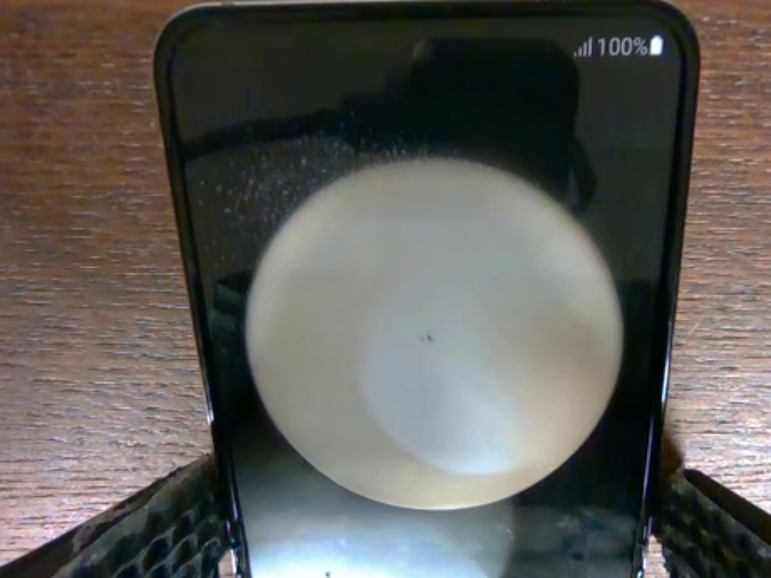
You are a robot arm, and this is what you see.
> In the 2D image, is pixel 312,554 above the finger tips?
No.
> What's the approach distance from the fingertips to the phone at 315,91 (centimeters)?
Approx. 0.7 cm.
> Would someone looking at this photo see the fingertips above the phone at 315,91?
No.
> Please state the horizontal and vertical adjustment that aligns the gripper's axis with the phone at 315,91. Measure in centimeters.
Left by 1.8 cm and up by 6.6 cm.
